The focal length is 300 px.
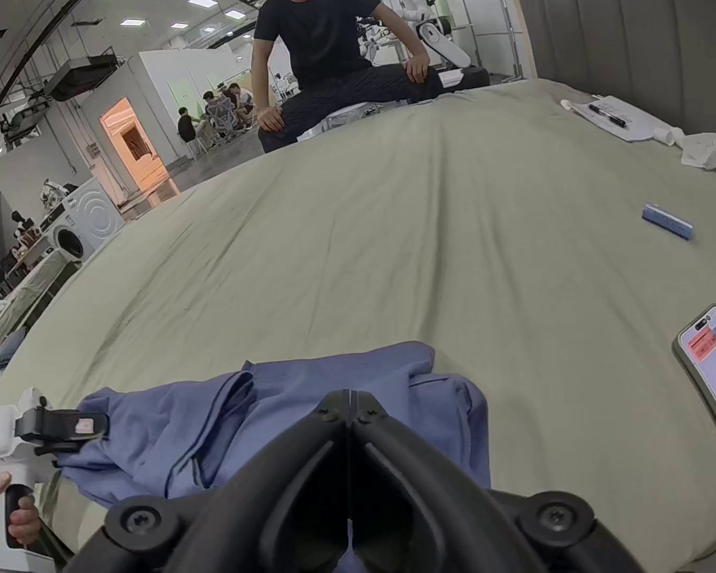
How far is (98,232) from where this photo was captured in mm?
2126

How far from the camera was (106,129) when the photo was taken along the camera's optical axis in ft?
16.130

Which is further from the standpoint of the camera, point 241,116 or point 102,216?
point 241,116

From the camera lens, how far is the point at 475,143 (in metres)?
0.481

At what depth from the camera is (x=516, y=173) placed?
36.8 centimetres

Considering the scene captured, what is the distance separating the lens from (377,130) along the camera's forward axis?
0.737 m

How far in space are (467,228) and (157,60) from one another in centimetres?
816.8

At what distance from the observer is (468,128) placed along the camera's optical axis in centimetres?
54.6

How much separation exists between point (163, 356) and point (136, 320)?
15.6cm

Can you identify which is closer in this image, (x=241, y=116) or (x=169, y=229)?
(x=169, y=229)

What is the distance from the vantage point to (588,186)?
29.7 centimetres

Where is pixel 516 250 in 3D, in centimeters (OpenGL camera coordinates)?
(15.5, 3.3, -26.9)

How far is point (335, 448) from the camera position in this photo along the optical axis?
7.8 centimetres

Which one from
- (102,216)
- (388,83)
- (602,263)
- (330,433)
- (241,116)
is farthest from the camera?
(241,116)

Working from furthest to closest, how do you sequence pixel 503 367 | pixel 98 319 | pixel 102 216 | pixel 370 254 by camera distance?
pixel 102 216, pixel 98 319, pixel 370 254, pixel 503 367

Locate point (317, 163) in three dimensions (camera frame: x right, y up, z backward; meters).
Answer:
(-0.096, 0.290, -0.672)

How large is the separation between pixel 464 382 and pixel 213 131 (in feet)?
22.896

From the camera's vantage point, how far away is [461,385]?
18.1 cm

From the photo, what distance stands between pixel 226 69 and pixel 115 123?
3.128 meters

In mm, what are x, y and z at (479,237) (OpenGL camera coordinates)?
(128, 50, -302)

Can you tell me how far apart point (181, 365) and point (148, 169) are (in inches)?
312.25

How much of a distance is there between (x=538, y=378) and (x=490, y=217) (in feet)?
0.656
